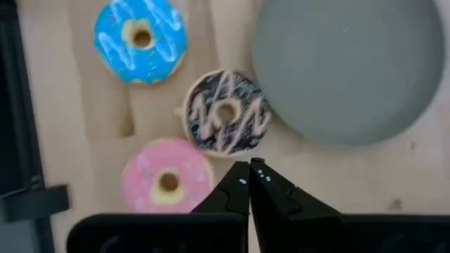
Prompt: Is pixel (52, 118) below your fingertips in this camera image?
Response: no

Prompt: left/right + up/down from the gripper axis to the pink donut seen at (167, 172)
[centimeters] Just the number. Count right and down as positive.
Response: -6.3, 5.3

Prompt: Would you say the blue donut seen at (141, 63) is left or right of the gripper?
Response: left

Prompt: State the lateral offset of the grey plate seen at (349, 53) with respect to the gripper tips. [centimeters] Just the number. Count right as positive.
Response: 11.7

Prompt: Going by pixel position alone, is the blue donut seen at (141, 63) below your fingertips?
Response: no

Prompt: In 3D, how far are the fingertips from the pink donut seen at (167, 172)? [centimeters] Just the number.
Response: 11.4

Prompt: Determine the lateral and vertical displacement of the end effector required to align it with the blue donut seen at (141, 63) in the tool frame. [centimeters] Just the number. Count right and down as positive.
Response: -8.5, -3.8

